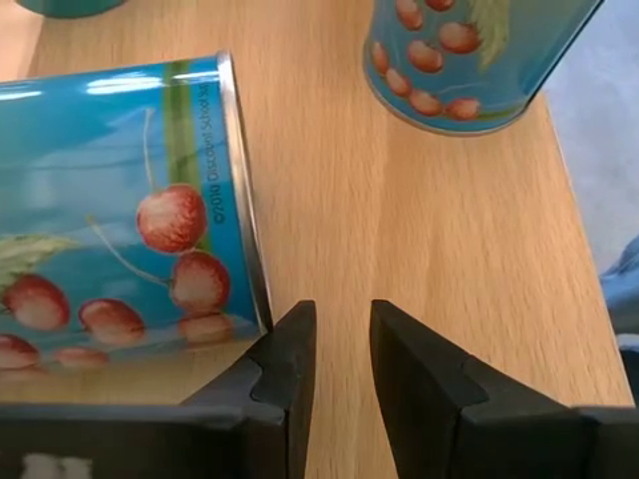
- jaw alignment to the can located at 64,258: Left by 2.1 inches, up by 1.0 inches
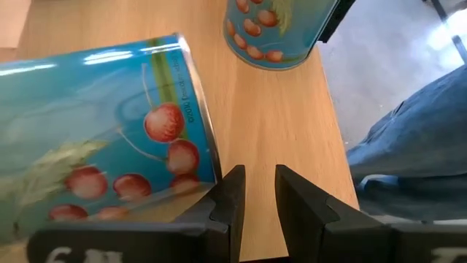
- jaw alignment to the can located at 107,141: Left by 2.1 inches, up by 1.0 inches
